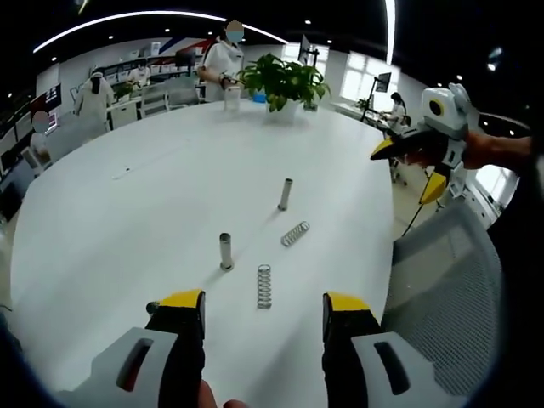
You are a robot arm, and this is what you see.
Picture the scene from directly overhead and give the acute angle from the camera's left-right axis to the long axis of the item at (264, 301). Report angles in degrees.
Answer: 87°.
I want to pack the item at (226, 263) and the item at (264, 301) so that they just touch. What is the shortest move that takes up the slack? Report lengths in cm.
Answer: 3.0 cm.
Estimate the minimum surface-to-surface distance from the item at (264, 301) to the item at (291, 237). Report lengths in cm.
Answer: 4.2 cm.
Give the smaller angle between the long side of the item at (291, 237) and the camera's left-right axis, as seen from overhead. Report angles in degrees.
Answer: 47°.
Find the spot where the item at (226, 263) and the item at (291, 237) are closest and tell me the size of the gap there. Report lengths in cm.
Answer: 7.4 cm.
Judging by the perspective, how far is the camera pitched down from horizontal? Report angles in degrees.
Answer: 39°.
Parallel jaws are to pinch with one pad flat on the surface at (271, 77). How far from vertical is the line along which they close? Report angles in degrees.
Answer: 81°.
